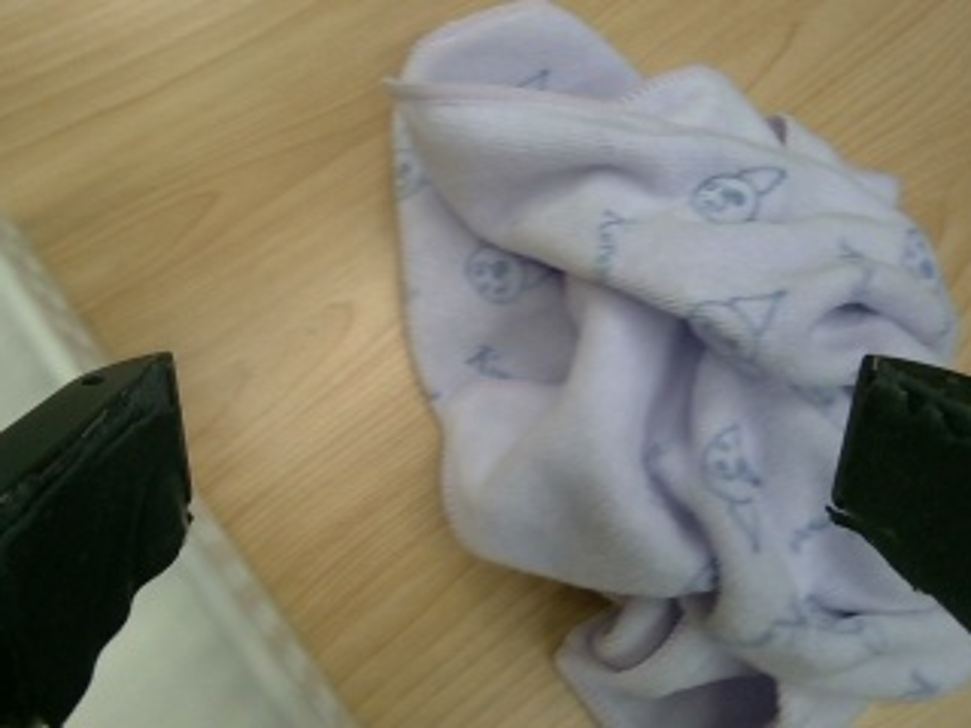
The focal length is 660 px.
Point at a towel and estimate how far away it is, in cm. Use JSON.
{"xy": [647, 350], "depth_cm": 17.8}
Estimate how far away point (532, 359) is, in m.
0.23
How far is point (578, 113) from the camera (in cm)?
19.3
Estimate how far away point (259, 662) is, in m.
0.14
